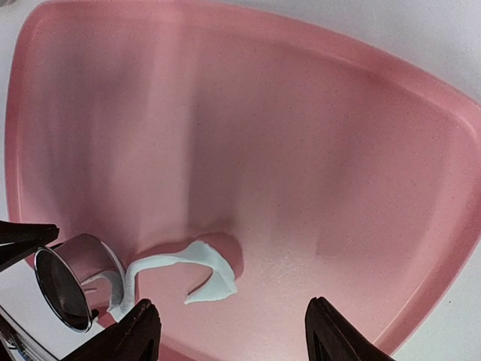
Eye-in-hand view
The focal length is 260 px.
Do you need to move left to be aligned with the pink board at column 301, row 134?

no

Ignoring left-right and up-down, how far ahead of the fingers along the gripper's axis is the pink board at column 301, row 134?

Roughly 4.1 cm ahead of the tips.

wrist view, fingers at the pink board at column 301, row 134, up or down?

Move up in the image.

